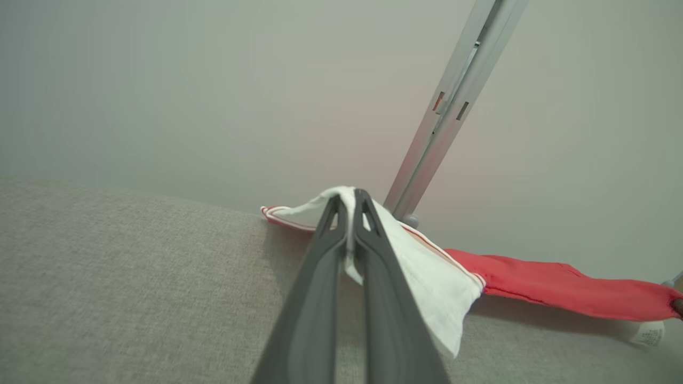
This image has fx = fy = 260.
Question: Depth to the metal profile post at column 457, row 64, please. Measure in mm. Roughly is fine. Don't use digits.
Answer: Four hundred thirty-eight millimetres

